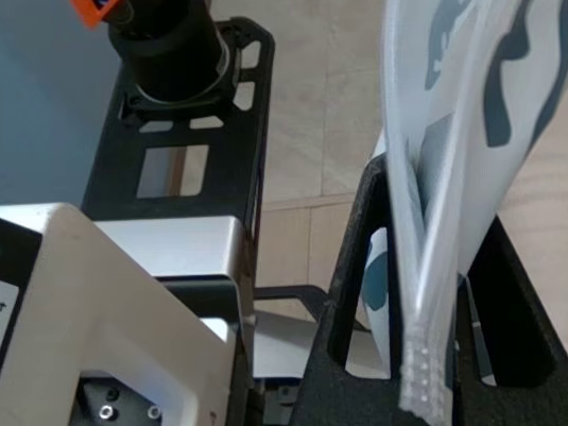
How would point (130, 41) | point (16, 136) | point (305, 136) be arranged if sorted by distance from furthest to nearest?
point (305, 136)
point (16, 136)
point (130, 41)

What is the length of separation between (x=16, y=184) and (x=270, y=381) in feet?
2.204

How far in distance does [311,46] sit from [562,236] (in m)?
1.299

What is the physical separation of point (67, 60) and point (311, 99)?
0.536 m

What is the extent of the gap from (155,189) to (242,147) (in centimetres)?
8.5

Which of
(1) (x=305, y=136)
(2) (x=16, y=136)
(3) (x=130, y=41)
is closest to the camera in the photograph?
(3) (x=130, y=41)

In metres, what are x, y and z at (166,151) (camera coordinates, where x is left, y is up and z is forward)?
(0.103, 0.057, 0.638)

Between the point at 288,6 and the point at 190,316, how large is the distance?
1.317 m

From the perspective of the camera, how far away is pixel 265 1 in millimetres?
1672

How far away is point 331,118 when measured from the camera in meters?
1.407

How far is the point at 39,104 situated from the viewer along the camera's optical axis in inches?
43.19

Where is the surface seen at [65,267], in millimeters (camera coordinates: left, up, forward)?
(94, -23, 313)

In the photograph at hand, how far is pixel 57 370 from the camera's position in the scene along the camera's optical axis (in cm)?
30.3

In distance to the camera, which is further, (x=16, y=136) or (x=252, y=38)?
(x=16, y=136)

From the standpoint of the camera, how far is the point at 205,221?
1.840ft

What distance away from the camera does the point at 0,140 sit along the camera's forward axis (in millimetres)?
1185

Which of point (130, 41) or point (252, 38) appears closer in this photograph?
point (130, 41)

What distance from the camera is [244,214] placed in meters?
0.562

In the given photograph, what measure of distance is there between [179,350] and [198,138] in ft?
0.795

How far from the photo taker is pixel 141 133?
2.093 feet

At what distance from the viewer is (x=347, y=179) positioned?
1.321 m

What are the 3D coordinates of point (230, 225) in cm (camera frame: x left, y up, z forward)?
(3.9, -0.9, 55.4)
